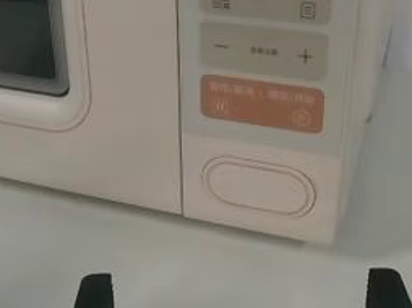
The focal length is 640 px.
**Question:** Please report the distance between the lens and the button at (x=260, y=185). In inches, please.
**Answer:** 12.4 in.

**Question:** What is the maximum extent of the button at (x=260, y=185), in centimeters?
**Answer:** 5.6 cm.

